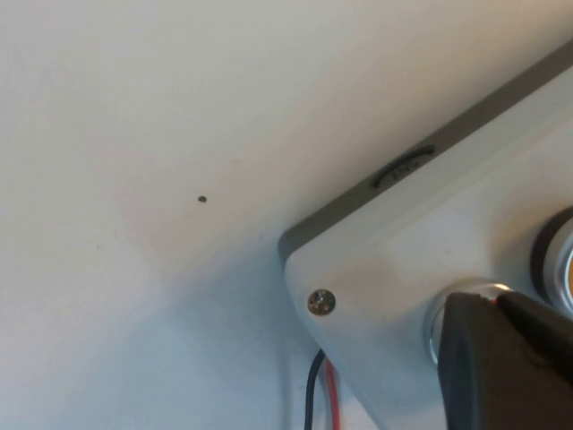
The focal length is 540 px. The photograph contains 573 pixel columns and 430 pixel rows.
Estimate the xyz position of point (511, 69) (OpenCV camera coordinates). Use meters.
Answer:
(0.081, -0.054, 0.193)

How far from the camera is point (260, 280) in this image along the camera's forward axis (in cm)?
19.9

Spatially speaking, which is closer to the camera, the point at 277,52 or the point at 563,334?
the point at 563,334

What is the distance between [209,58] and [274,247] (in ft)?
0.23

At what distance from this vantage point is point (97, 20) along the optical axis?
0.18 meters

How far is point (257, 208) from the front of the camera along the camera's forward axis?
7.67 inches

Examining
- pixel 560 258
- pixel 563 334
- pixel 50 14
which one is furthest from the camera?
pixel 50 14

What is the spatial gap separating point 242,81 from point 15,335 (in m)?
0.12

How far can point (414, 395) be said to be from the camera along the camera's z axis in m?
0.14

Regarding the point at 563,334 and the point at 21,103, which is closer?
the point at 563,334

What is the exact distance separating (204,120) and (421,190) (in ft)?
0.28

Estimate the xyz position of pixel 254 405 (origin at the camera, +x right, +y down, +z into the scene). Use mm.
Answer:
(-10, 69, 206)

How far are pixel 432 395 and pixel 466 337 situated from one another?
0.04m

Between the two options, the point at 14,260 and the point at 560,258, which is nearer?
the point at 560,258

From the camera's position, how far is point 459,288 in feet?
0.43

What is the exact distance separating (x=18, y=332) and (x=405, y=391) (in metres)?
0.14

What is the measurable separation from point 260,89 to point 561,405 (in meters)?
0.14

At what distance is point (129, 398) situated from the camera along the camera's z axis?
20.3 cm

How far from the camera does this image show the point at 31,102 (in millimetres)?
184

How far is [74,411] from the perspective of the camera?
202 millimetres

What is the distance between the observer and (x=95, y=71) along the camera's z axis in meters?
0.18

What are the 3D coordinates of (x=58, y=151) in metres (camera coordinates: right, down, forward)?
(-0.076, -0.024, 0.187)

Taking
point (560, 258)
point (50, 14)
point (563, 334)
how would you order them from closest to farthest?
point (563, 334)
point (560, 258)
point (50, 14)
